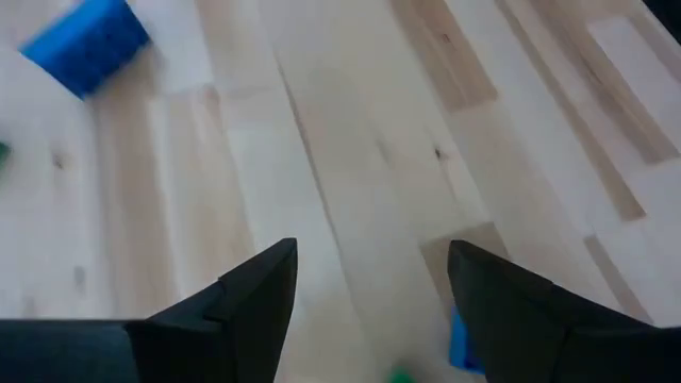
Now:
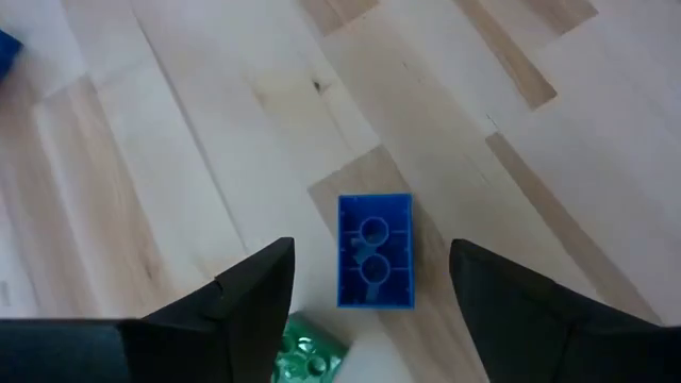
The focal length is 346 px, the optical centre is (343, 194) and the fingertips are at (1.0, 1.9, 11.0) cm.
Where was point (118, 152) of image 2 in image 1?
[232, 165]
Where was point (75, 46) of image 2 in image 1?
[203, 53]
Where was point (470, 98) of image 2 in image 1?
[571, 199]
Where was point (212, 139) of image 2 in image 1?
[331, 179]
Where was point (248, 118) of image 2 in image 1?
[369, 168]
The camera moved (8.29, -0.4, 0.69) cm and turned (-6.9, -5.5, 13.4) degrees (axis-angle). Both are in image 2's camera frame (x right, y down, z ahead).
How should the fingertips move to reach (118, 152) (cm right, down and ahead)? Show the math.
Match in image 1: (232, 165)
Lens distortion: small
With the camera's turn undone = (232, 165) rotated by (6.9, 5.5, -13.4) degrees = (258, 147)
Parallax in x = 258 - 118 = 140 px
Pixels from centre = 258 - 343 = -85 px
Depth = (focal length * move right - pixels from centre * move ahead) / parallax = (346 * 8.29 - (-85) * 0.69) / 140 = (2868.34 - (-58.65)) / 140 = 2926.99 / 140 = 20.9 cm
Right of the camera ≈ -13.8 cm
Down from the camera ≈ -2.6 cm
From the fingertips = (right, down, depth) - fingertips = (-13.8, -2.6, 20.9) - (1.0, 1.9, 11.0) = (-14.8, -4.5, 9.9) cm
Between the fingers? no
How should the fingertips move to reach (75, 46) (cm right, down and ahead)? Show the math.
Match in image 1: (203, 53)
Lens distortion: small
With the camera's turn undone = (203, 53) rotated by (6.9, 5.5, -13.4) degrees = (200, 43)
Parallax in x = 200 - 75 = 125 px
Pixels from centre = 200 - 343 = -143 px
Depth = (focal length * move right - pixels from centre * move ahead) / parallax = (346 * 8.29 - (-143) * 0.69) / 125 = (2868.34 - (-98.67)) / 125 = 2967.01 / 125 = 23.7 cm
Right of the camera ≈ -18.7 cm
Down from the camera ≈ -10.4 cm
From the fingertips = (right, down, depth) - fingertips = (-18.7, -10.4, 23.7) - (1.0, 1.9, 11.0) = (-19.7, -12.3, 12.7) cm
Between the fingers? no
